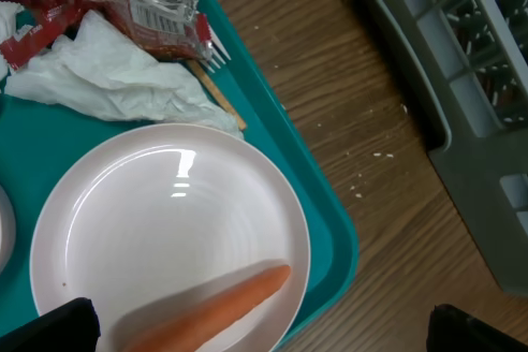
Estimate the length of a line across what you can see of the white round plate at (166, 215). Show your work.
Physical size ≈ 18.6 cm
Edges: (30, 254), (310, 254)
Size in the image = 310 - 30 = 280 px
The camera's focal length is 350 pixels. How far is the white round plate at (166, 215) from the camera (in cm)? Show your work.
Depth = focal length * physical size / size in the image = 350 * 18.6 / 280 = 23.3 cm
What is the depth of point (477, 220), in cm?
31.3
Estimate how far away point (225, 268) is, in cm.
26.5
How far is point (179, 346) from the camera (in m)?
0.229
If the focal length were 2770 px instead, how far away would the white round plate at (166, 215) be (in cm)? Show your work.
Depth = focal length * physical size / size in the image = 2770 * 18.6 / 280 = 184.0 cm
